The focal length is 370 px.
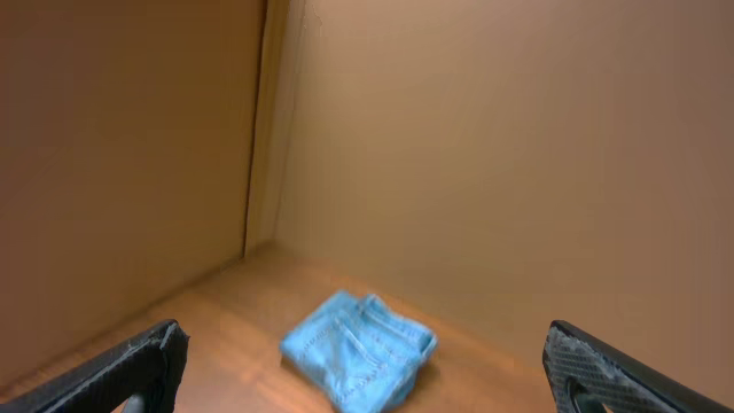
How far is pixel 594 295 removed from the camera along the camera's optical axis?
685 millimetres

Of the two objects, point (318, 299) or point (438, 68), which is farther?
point (318, 299)

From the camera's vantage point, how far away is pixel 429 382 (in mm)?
694

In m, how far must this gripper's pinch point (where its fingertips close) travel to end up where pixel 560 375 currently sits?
0.048

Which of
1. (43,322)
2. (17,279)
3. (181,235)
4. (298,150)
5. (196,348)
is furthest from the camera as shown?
(298,150)

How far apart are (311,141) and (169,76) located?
34.4 cm

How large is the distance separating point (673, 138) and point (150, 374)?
721 millimetres

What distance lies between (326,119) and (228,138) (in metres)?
0.213

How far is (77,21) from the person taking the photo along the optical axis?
1.460 feet

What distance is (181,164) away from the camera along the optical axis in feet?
2.168

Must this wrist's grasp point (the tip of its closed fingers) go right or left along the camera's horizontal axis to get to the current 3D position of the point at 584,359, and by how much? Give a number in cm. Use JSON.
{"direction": "right", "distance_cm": 4.7}

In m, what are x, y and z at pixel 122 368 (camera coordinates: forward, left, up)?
(0.071, 0.047, -0.031)

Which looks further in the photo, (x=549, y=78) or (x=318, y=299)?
(x=318, y=299)

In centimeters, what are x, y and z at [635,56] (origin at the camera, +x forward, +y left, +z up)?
(55.5, -40.5, 22.7)

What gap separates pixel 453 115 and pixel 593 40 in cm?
24.5

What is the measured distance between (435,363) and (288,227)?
49.3cm

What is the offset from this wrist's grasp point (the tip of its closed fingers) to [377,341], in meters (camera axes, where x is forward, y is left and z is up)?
(0.600, -0.020, -0.217)

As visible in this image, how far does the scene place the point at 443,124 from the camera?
28.17 inches

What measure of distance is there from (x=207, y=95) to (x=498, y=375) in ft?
2.531

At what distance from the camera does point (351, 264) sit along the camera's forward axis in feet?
3.034

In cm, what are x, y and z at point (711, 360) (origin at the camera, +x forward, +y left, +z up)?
(63.0, -58.8, -26.2)

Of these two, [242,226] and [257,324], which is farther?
[242,226]

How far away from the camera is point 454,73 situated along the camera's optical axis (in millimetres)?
679

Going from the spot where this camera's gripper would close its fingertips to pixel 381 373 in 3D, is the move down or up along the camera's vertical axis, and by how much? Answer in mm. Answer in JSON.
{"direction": "down", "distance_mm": 248}

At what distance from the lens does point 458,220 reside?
0.763 m

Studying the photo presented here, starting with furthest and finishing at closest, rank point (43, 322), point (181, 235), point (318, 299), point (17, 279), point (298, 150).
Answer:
point (298, 150) > point (318, 299) > point (181, 235) > point (43, 322) > point (17, 279)

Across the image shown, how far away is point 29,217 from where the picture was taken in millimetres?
475
